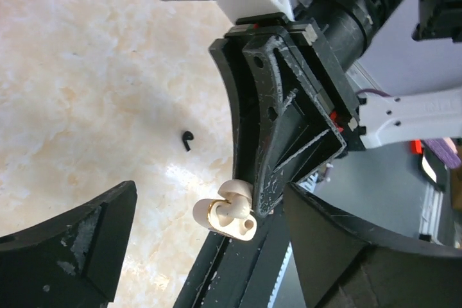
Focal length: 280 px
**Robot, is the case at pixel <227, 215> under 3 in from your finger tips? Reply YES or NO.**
YES

